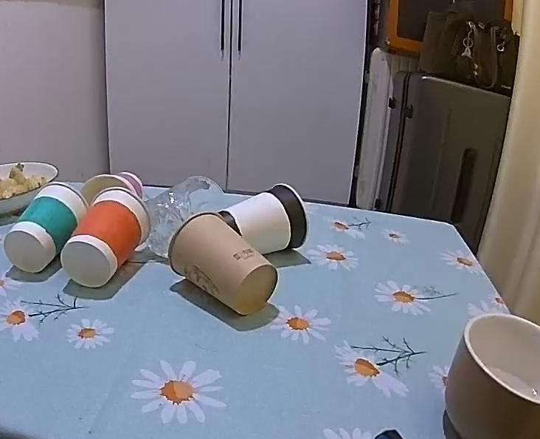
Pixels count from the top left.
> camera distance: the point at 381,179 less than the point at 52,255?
no
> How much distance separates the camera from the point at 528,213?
around 45.7 inches
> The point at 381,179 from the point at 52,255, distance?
around 49.7 inches
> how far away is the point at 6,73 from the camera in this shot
around 43.3 inches
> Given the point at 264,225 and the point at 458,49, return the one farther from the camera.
the point at 458,49
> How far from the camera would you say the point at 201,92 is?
around 67.9 inches
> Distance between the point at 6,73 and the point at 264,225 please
around 41.6 inches
